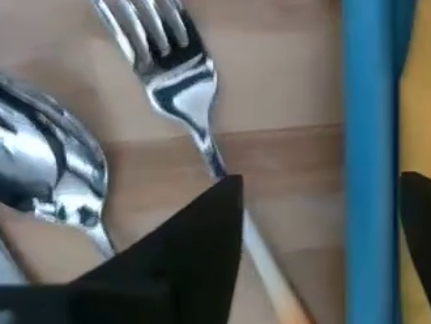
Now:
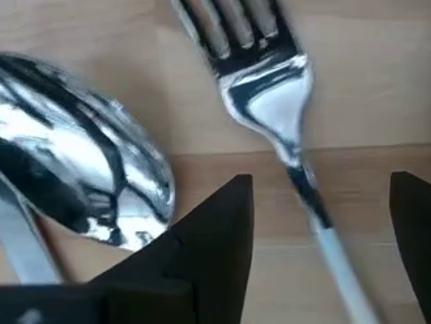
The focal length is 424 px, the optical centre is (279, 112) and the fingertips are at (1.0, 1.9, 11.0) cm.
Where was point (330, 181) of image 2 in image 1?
[234, 159]
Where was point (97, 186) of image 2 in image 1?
[43, 172]
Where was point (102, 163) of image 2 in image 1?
[48, 154]
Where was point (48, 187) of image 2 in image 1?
out of view
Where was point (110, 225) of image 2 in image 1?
[53, 202]
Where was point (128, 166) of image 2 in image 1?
[69, 154]
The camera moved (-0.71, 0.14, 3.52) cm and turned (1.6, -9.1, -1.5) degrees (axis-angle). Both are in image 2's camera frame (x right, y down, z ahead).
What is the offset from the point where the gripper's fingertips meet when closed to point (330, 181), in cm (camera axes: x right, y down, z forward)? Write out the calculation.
Same point in image 1: (234, 159)
Lens distortion: small
Corrected for the turn = (234, 159) rotated by (-1.6, 9.1, 1.5) degrees = (300, 171)
Disparity in x = 300 - 330 = -30 px
Pixels from centre = 300 - 279 = 21 px
Depth = (focal length · move right - pixels from centre · move ahead) / disparity = (424 · (-0.71) - 21 · 3.52) / (-30) = (-301.04 - 73.92) / (-30) = -374.96 / (-30) = 12.5 cm
Right of the camera = (x - centre x) · depth / focal length = (330 - 279) · 12.5 / 424 = 1.5 cm
Down from the camera = (y - centre y) · depth / focal length = (181 - 112) · 12.5 / 424 = 2.0 cm
From the fingertips = (right, down, depth) - fingertips = (1.5, 2.0, 12.5) - (1.0, 1.9, 11.0) = (0.5, 0.1, 1.5) cm
Would the fingertips close on that exact spot? maybe
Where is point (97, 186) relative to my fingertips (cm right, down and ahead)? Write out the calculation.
Same point in image 1: (43, 172)
Lens distortion: small, but the shift is too small to rely on once the turn is undone
Depth ≈ 12.5 cm
Right of the camera = (x - centre x) · depth / focal length = (97 - 279) · 12.5 / 424 = -5.4 cm
Down from the camera = (y - centre y) · depth / focal length = (186 - 112) · 12.5 / 424 = 2.2 cm
From the fingertips = (right, down, depth) - fingertips = (-5.4, 2.2, 12.5) - (1.0, 1.9, 11.0) = (-6.4, 0.3, 1.5) cm
Would the fingertips close on that exact spot? no
